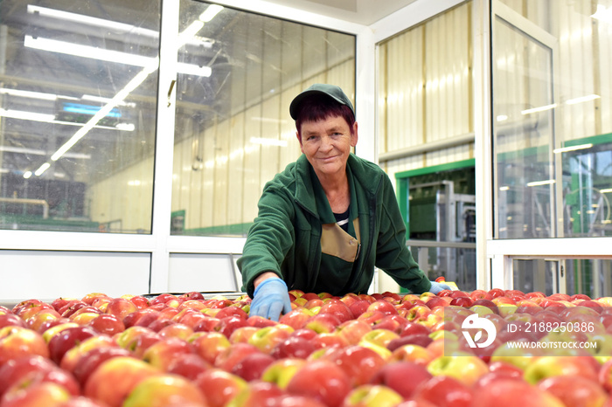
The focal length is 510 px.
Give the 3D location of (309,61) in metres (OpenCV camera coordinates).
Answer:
(0.03, -1.16, 4.20)

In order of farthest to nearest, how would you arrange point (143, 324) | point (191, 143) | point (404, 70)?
point (404, 70) > point (191, 143) > point (143, 324)

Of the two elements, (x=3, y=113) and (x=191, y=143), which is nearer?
(x=3, y=113)

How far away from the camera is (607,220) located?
3215 mm

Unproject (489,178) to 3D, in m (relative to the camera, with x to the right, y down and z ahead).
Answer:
(1.18, -0.16, 3.32)

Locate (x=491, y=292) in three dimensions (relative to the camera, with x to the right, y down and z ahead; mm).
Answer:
(671, 321, 1858)

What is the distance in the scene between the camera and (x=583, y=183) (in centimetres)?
310

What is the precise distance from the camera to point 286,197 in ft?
6.07

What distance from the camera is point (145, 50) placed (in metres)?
3.49

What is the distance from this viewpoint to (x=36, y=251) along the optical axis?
3047 millimetres

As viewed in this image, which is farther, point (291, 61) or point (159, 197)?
point (291, 61)

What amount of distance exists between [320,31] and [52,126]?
2175 millimetres

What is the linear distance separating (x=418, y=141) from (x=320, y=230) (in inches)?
203

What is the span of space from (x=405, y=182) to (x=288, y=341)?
677cm

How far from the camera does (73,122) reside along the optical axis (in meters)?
3.26

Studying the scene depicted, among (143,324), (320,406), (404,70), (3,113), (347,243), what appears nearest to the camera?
(320,406)

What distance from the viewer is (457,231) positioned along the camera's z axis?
7.25 meters

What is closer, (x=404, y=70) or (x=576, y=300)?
(x=576, y=300)

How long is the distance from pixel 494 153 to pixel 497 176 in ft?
0.51

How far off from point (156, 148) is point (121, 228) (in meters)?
0.57

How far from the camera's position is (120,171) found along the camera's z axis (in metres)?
3.38

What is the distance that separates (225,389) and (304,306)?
0.93m

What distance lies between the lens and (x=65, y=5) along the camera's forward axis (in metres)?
3.29
